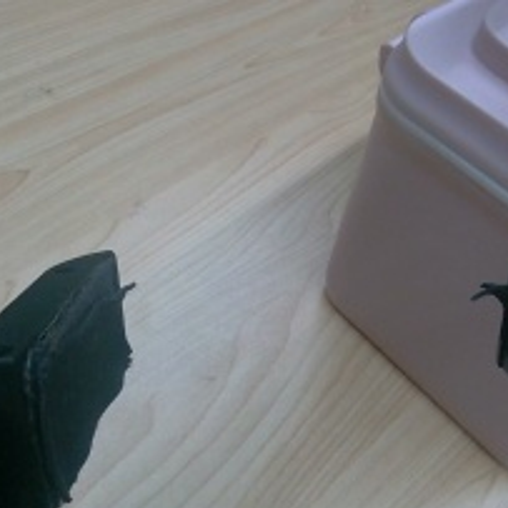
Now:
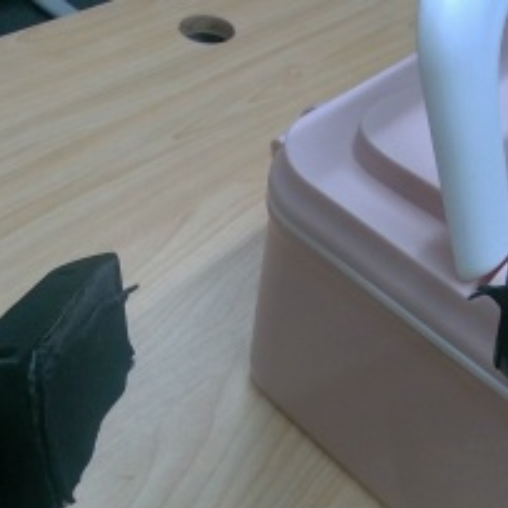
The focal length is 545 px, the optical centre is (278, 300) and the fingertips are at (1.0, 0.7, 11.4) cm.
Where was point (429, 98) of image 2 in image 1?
out of view
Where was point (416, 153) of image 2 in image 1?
out of view
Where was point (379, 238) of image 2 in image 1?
[501, 128]
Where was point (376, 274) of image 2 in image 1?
[493, 166]
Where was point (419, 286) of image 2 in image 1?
out of view
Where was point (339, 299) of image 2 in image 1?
[444, 197]
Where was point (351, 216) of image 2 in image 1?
[473, 106]
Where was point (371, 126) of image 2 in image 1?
[496, 20]
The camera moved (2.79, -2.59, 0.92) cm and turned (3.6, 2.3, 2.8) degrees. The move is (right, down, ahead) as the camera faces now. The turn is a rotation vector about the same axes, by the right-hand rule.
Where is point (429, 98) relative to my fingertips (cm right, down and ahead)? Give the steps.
In image 1: out of view, so can't triangulate
Depth by eye: about 12.1 cm
Right of the camera = (x - centre x) * depth / focal length = (429 - 278) * 12.1 / 545 = 3.4 cm
Down from the camera = (y - centre y) * depth / focal length = (98 - 300) * 12.1 / 545 = -4.5 cm
From the fingertips = (right, down, depth) - fingertips = (3.4, -4.5, 12.1) - (1.0, 0.7, 11.4) = (2.4, -5.2, 0.7) cm
Between the fingers? no
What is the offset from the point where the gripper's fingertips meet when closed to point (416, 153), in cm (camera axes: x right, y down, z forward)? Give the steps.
In image 1: out of view, so can't triangulate
Depth by eye: about 16.0 cm
Right of the camera = (x - centre x) * depth / focal length = (416 - 278) * 16.0 / 545 = 4.1 cm
Down from the camera = (y - centre y) * depth / focal length = (153 - 300) * 16.0 / 545 = -4.3 cm
From the fingertips = (right, down, depth) - fingertips = (4.1, -4.3, 16.0) - (1.0, 0.7, 11.4) = (3.1, -5.0, 4.6) cm
Between the fingers? no
